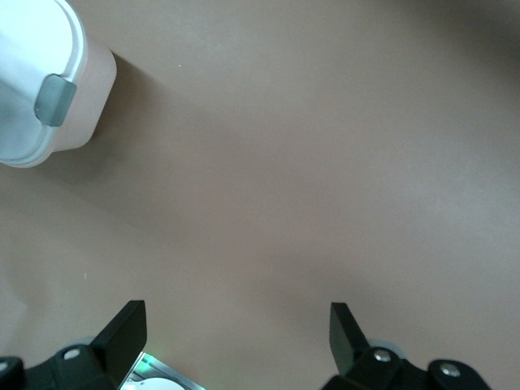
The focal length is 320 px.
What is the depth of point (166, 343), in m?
0.646
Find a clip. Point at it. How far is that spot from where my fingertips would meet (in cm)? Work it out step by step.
Where the fingertips would meet: pixel (241, 310), depth ≈ 16.4 cm
Clip: pixel (56, 99), depth ≈ 42.2 cm
Forward = object depth - fingertip depth = 42.2 - 16.4 = 25.8 cm
Right of the fingertips ≈ -26.8 cm
Down from the fingertips ≈ -19.1 cm
Straight-line distance = sqrt(forward^2 + right^2 + down^2) = sqrt(25.8^2 + (-26.8)^2 + (-19.1)^2) = 41.8 cm
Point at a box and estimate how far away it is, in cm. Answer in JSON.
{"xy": [93, 90], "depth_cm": 49.4}
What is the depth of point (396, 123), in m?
0.539
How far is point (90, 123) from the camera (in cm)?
53.5
